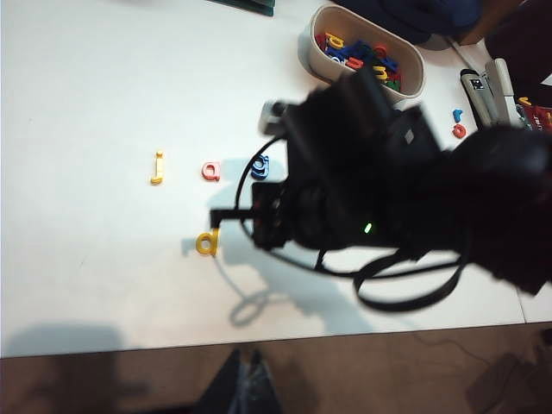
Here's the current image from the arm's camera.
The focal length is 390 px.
Please tell me whether the spot at <402, 345> or the spot at <41, 384> is farther from the camera.
(A) the spot at <41, 384>
(B) the spot at <402, 345>

(B) the spot at <402, 345>

dist the spot at <232, 186> to the spot at <326, 278>?
(A) 48cm
(B) 82cm
(C) 27cm
(D) 16cm

(D) 16cm

If I'm looking through this camera, how far away is the spot at <305, 317>?
(A) 44cm
(B) 23cm

(A) 44cm

Which would the camera see as farther away: the spot at <232, 186> or the spot at <209, 31>?
(A) the spot at <232, 186>
(B) the spot at <209, 31>

(B) the spot at <209, 31>

